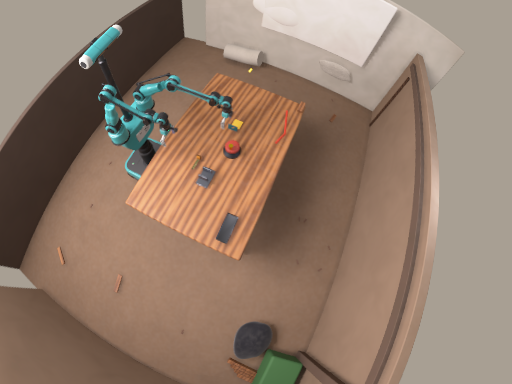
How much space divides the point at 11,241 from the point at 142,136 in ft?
7.233

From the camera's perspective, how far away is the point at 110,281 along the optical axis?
6.840 feet

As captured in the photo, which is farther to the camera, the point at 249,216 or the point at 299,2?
the point at 299,2

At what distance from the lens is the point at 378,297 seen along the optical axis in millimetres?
1489

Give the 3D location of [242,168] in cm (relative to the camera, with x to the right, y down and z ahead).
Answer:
(-10.8, -18.8, 188.4)

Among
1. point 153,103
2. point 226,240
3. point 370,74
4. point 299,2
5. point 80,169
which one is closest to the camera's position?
point 226,240

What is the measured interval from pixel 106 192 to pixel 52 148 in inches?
35.61

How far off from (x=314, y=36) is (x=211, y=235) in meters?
2.840

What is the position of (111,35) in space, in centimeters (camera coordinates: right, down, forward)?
(-87.4, -94.6, 102.1)

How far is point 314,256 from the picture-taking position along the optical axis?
2485 mm

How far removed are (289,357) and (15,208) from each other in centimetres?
339.1

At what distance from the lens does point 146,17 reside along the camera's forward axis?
2.431 meters

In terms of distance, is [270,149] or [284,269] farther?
[284,269]

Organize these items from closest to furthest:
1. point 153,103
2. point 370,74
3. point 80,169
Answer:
point 153,103 → point 80,169 → point 370,74

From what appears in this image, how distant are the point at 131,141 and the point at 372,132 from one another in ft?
10.150

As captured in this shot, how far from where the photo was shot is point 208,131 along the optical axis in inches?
77.57

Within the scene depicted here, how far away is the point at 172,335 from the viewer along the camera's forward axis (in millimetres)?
1994

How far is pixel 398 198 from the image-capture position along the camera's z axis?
1.824 metres

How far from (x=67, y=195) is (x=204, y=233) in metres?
2.129

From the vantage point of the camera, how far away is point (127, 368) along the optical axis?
156.1 centimetres

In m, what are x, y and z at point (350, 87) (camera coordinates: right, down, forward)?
(1.471, -1.626, 3.236)

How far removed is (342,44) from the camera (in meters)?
2.582

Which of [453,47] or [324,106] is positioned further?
[324,106]
